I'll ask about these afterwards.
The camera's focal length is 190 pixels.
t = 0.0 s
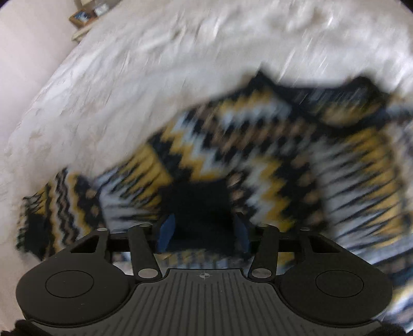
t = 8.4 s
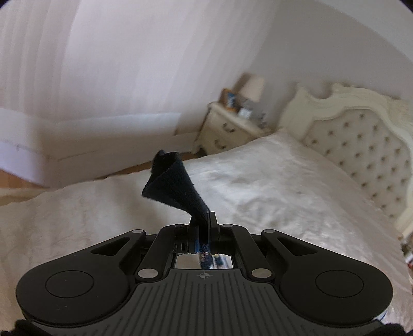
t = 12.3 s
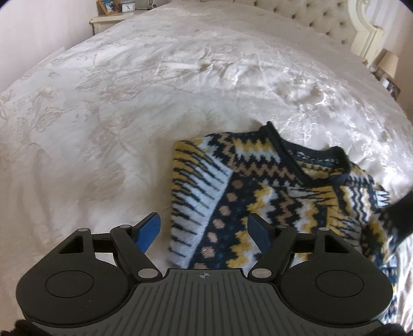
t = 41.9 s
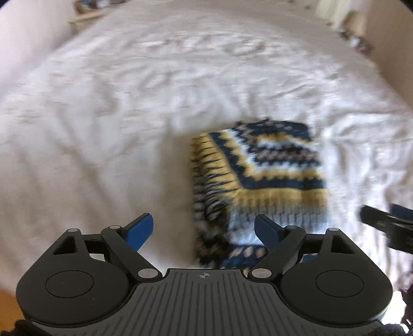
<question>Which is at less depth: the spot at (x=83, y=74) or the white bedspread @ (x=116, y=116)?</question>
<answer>the white bedspread @ (x=116, y=116)</answer>
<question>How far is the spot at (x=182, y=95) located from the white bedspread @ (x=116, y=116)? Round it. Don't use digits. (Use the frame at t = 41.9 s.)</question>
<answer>five inches</answer>
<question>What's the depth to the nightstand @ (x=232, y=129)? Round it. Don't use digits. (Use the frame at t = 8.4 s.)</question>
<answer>sixty-two inches</answer>
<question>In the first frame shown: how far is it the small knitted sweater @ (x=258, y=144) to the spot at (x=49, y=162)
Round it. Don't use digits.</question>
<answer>eleven inches</answer>
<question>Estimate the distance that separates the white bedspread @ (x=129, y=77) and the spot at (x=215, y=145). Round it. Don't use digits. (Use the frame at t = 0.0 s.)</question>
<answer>seven inches</answer>
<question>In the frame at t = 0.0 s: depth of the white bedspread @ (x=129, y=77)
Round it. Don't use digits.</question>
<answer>ten inches</answer>
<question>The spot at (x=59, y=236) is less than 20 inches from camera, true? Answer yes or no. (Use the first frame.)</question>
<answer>yes</answer>
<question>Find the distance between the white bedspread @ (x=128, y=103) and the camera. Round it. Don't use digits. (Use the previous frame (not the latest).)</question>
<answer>eleven inches</answer>
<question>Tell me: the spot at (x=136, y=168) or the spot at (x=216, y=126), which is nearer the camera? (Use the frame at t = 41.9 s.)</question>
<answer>the spot at (x=136, y=168)</answer>
